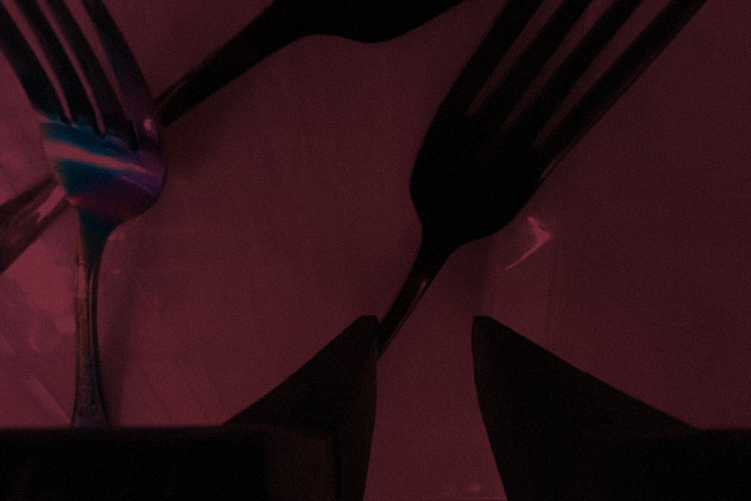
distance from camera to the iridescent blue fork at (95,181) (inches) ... 3.3
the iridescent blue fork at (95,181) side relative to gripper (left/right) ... left
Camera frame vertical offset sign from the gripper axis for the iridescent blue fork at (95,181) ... up
